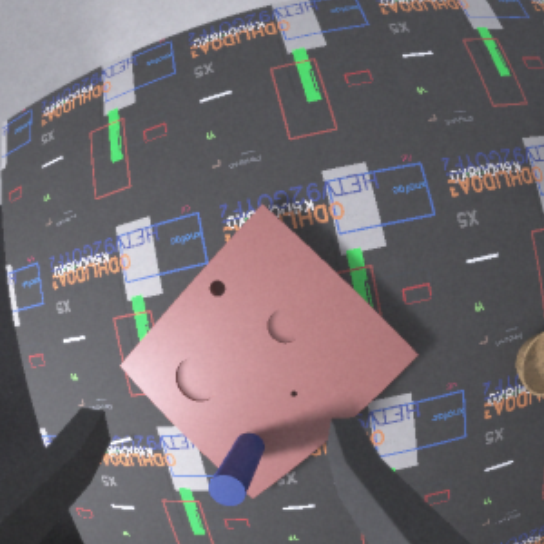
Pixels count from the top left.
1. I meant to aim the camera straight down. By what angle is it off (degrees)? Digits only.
9
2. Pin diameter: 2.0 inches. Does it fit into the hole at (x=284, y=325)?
no
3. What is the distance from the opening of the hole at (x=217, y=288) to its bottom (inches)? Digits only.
0.5
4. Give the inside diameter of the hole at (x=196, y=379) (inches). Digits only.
1.4
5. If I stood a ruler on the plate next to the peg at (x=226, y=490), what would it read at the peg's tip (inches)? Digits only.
2.6
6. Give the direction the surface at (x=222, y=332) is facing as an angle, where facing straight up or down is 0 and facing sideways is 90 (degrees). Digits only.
0
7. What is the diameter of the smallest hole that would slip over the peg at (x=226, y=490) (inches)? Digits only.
0.9
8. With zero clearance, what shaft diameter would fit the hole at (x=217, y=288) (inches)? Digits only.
0.5
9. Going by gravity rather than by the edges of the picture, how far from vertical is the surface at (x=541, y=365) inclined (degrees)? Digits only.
89
